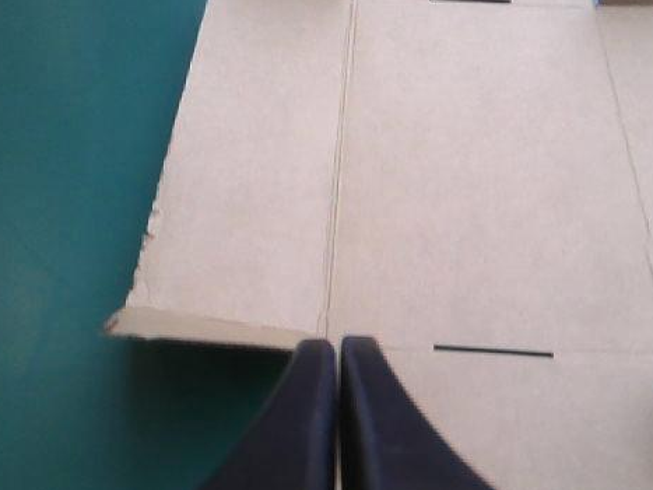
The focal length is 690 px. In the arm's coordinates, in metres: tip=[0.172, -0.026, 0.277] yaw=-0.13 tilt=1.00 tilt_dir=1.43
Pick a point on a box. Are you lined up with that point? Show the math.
Box: at (478, 171)
Spot straight below the gripper: below the picture
Offset right in the picture ≈ 0.088 m
Offset up in the picture ≈ 0.204 m
Picture right, in the arm's axes = (cos(yaw), sin(yaw)) = (cos(-0.13), sin(-0.13)) = (0.992, -0.130)
Picture up, in the arm's axes = (-sin(yaw), cos(yaw)) = (0.130, 0.992)
Move = offset right × picture right + offset up × picture up = 0.088 × (0.992, -0.130) + 0.204 × (0.130, 0.992) = (0.114, 0.191) m
Goal = tip + move = (0.172, -0.026) + (0.114, 0.191) = (0.286, 0.165) m
Distance to move = √(0.114² + 0.191²) = 0.222 m
Lined up (within 0.02 m)? 0.222 ≥ 0.02, so no
